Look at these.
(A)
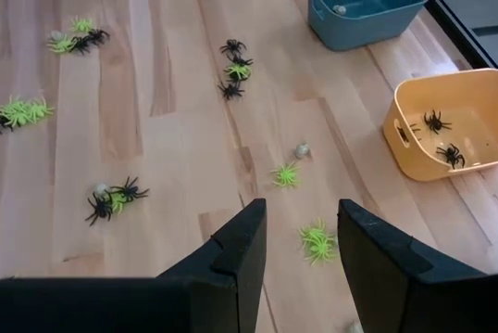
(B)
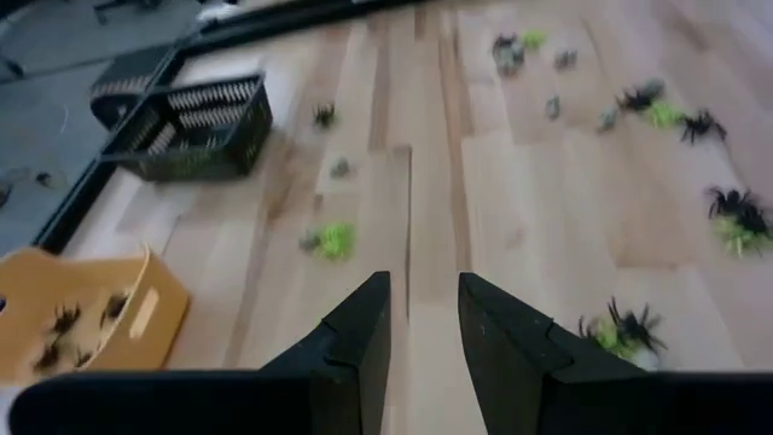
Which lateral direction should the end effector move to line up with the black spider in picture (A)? right
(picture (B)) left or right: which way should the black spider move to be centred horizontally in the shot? left
